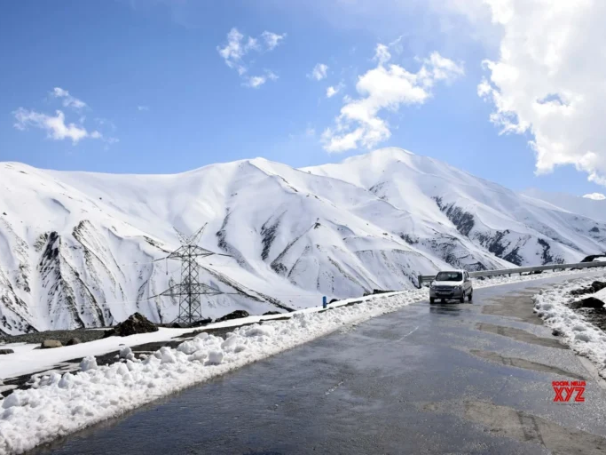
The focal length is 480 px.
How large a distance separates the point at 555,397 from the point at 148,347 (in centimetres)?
944

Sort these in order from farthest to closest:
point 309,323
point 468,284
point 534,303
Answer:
1. point 468,284
2. point 534,303
3. point 309,323

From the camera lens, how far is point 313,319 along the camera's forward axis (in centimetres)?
1710

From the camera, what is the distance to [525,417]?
6424 millimetres

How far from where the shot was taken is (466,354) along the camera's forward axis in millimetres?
10967

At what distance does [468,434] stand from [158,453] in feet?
12.0

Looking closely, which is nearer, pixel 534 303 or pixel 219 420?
pixel 219 420

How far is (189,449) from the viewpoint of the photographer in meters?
5.54

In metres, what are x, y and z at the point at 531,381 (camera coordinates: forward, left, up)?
(8.34, -4.00, -2.70)

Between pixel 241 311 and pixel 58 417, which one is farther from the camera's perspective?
pixel 241 311

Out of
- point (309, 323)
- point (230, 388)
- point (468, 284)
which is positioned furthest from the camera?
point (468, 284)

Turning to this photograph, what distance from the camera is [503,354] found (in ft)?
35.6

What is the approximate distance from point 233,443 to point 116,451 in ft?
4.36

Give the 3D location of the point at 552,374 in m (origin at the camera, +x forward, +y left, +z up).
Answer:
(8.82, -4.63, -2.73)

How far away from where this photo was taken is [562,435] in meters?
5.72

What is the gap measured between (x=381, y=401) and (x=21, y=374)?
7297 mm

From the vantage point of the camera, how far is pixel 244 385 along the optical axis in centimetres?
842

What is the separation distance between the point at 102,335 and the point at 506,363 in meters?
12.9

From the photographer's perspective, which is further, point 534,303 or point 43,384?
point 534,303

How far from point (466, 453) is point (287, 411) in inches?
103

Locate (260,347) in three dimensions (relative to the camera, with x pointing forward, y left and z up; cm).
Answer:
(1168, 103, -293)

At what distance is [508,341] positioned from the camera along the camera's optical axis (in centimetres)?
1255

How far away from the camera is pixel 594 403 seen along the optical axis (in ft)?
23.1
